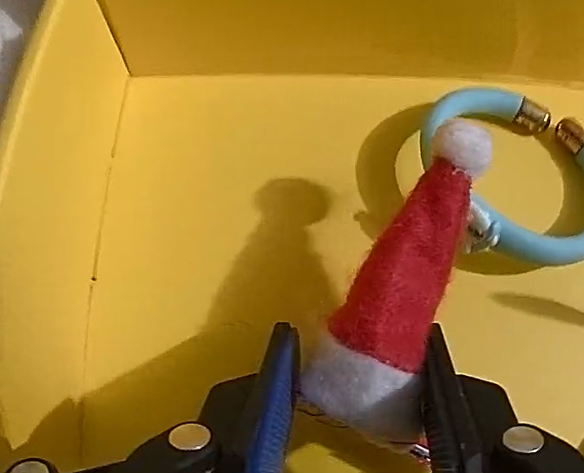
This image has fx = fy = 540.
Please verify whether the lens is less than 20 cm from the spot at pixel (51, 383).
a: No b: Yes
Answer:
b
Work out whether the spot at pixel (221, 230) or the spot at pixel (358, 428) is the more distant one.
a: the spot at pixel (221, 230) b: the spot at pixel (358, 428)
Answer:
a
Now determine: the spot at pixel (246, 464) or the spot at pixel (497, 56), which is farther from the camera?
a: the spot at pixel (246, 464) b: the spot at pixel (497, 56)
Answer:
b
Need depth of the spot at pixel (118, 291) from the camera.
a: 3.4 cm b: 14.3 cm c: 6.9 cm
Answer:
b
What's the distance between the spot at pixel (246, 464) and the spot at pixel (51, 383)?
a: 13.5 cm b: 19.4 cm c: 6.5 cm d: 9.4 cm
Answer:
c
